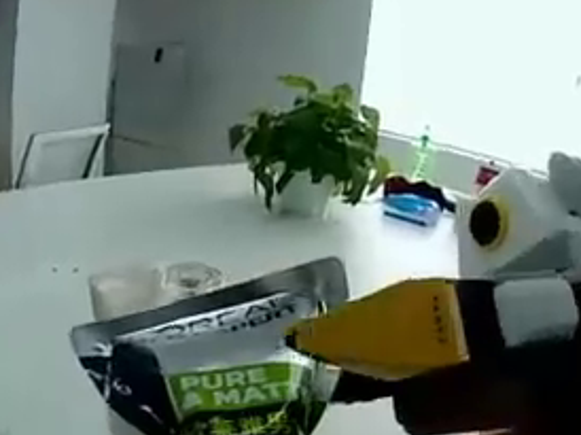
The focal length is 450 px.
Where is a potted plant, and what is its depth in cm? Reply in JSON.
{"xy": [310, 151], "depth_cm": 98.4}
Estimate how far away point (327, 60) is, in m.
2.550
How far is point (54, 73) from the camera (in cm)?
259.0
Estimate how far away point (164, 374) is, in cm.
12.2
